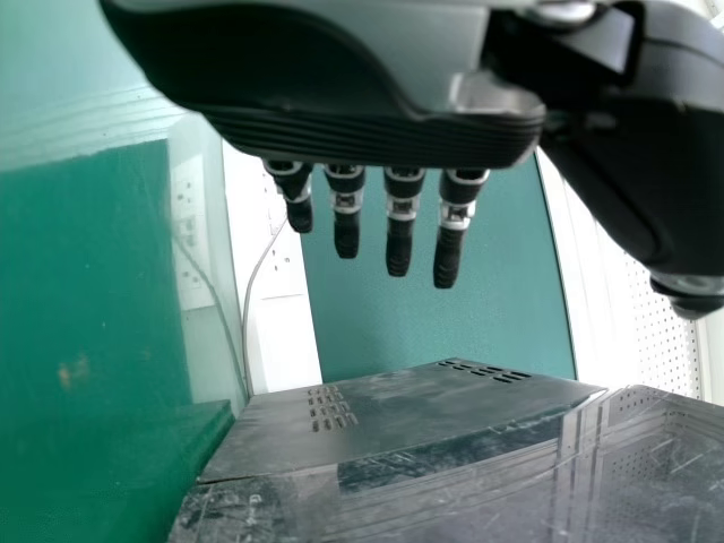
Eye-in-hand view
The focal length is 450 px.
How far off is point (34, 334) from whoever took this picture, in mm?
116 millimeters
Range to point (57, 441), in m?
0.115 meters
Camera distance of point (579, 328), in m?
0.685 meters
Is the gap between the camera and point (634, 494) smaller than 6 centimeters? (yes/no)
No
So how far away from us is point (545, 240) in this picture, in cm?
70.2 centimeters
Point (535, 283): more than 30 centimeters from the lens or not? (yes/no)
Yes
